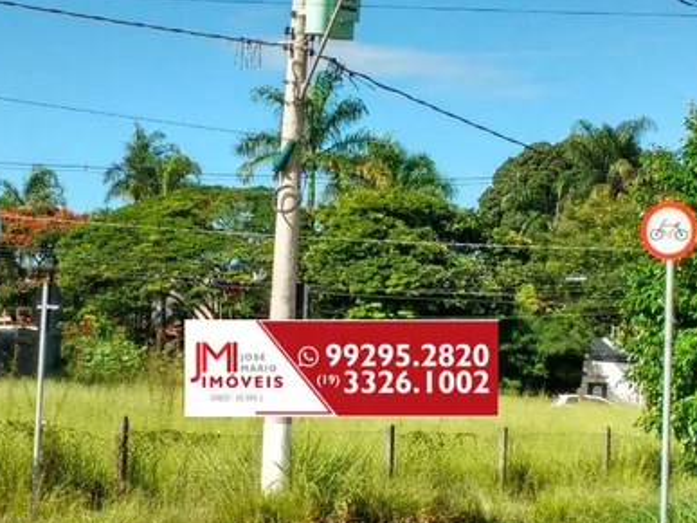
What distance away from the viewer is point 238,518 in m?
18.4

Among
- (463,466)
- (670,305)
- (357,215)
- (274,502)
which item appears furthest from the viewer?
(357,215)

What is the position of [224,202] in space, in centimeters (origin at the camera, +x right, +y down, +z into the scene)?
(-481, -226, 5739)

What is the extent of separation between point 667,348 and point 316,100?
36.0 meters

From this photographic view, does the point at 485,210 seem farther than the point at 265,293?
Yes

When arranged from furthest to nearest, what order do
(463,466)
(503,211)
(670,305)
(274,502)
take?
1. (503,211)
2. (463,466)
3. (274,502)
4. (670,305)

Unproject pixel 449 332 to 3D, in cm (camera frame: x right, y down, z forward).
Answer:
(130, 92, 1924)

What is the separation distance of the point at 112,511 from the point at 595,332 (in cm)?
4628

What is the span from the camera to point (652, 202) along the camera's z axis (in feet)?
49.4

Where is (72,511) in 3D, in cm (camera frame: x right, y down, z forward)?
(-336, 304, 1788)

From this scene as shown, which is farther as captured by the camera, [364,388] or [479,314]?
[479,314]

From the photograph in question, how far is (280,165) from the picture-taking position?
64.8 feet

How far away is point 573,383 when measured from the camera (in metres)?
63.5

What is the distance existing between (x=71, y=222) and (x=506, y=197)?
853 inches

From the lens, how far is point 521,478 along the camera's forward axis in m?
24.2

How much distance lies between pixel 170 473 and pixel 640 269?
7.88 metres

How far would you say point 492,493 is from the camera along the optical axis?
22.6 meters

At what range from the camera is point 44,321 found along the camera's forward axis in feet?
55.4

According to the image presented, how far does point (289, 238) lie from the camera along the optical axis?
1969cm

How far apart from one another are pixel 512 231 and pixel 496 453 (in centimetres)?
3790

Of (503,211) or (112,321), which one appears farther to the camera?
(503,211)

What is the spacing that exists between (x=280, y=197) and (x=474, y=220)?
129ft

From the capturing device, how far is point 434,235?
56205 mm
